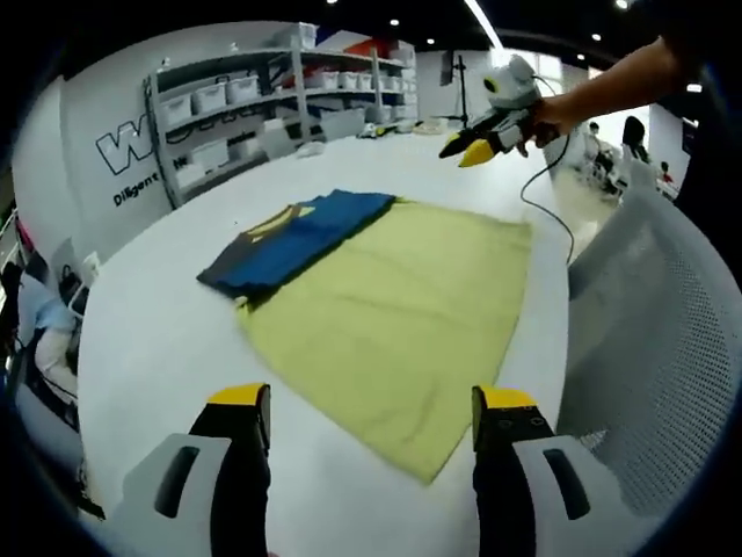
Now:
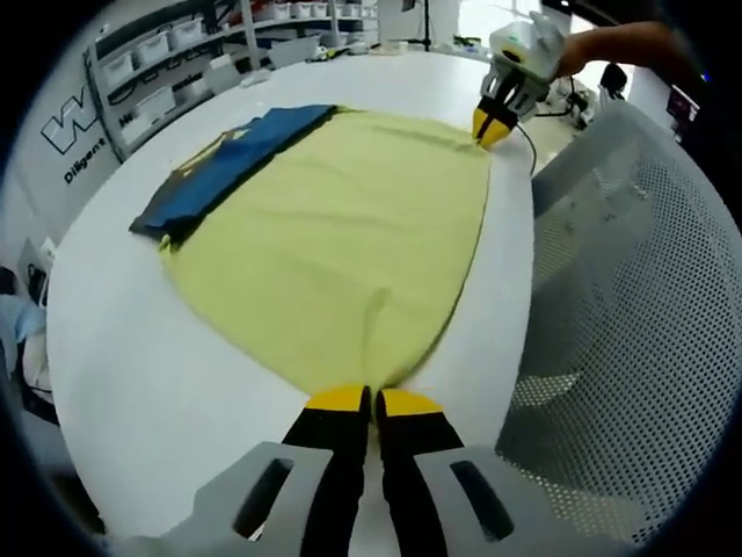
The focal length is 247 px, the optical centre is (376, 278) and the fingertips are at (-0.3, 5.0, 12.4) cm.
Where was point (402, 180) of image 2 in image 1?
[458, 277]
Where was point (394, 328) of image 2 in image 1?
[446, 411]
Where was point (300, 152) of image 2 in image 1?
[366, 241]
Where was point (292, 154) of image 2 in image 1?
[359, 242]
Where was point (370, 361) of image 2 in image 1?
[428, 436]
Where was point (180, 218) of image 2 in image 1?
[258, 285]
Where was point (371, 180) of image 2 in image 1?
[433, 277]
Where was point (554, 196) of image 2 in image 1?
[586, 284]
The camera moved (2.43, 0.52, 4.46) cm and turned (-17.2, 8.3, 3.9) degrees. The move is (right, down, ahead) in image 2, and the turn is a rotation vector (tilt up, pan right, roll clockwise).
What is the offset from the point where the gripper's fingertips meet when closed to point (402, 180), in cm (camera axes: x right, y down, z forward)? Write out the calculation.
Same point in image 1: (458, 277)
Lens distortion: too large to triangulate
Depth ≈ 22.1 cm
Right of the camera ≈ 2.5 cm
Down from the camera ≈ -9.3 cm
From the fingertips = (right, down, depth) − fingertips = (2.5, -9.3, 22.1) − (-0.3, 5.0, 12.4) = (2.8, -14.3, 9.7) cm
Is that point where the fingertips would close? no
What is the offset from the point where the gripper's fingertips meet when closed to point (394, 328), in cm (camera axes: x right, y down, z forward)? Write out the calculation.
Same point in image 1: (446, 411)
Lens distortion: too large to triangulate
Depth ≈ 14.2 cm
Right of the camera = (x − centre x) × depth / focal length = (394 − 376) × 14.2 / 247 = 1.0 cm
Down from the camera = (y − centre y) × depth / focal length = (328 − 278) × 14.2 / 247 = 2.9 cm
From the fingertips = (right, down, depth) − fingertips = (1.0, 2.9, 14.2) − (-0.3, 5.0, 12.4) = (1.3, -2.1, 1.8) cm
Is that point where the fingertips would close? no
